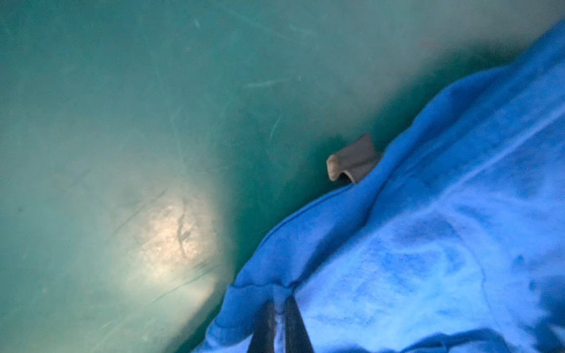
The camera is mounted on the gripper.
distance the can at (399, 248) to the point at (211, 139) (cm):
not visible
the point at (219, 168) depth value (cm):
8.0
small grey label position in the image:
(352, 162)
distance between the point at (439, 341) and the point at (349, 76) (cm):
15.0
